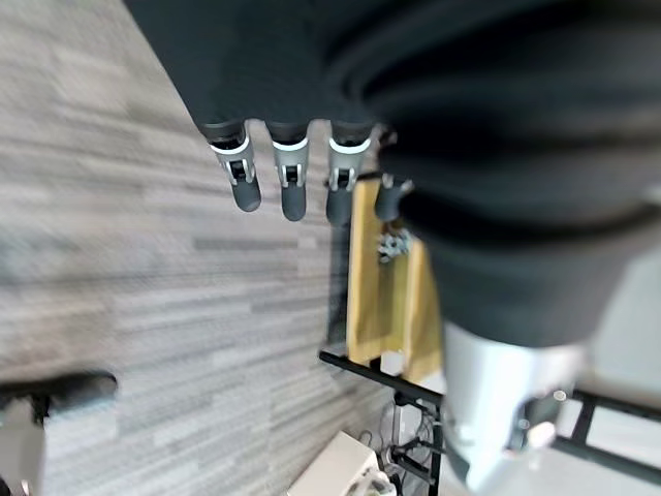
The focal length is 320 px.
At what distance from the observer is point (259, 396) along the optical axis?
0.792 meters

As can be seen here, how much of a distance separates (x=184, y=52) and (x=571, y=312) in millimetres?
91

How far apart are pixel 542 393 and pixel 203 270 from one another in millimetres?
666

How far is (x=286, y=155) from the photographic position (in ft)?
0.462

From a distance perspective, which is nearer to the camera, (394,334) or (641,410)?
(641,410)

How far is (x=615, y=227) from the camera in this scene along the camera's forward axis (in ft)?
0.161

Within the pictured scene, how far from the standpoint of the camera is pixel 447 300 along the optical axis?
2.94 inches

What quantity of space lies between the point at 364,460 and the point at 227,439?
0.406 meters

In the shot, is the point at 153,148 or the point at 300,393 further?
the point at 300,393

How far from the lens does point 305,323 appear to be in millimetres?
872

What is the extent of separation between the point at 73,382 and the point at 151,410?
14.8 cm

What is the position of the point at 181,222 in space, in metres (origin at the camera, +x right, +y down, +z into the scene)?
(-0.300, -0.086, 0.620)

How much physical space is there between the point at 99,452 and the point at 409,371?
2.088 ft

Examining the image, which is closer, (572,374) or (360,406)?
(572,374)

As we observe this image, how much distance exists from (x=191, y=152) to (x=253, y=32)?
64.5 centimetres

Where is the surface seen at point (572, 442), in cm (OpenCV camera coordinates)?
(38.8, 28.8, 52.4)

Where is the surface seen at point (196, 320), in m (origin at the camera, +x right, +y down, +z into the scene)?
(-0.289, 0.110, 0.663)

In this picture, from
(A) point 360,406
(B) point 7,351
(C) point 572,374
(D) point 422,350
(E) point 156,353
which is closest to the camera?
(C) point 572,374

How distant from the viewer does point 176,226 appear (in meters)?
0.614

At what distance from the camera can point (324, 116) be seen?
80mm

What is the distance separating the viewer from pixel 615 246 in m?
0.050

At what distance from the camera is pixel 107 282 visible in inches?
21.55

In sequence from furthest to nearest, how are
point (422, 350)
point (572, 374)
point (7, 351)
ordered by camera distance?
1. point (422, 350)
2. point (7, 351)
3. point (572, 374)
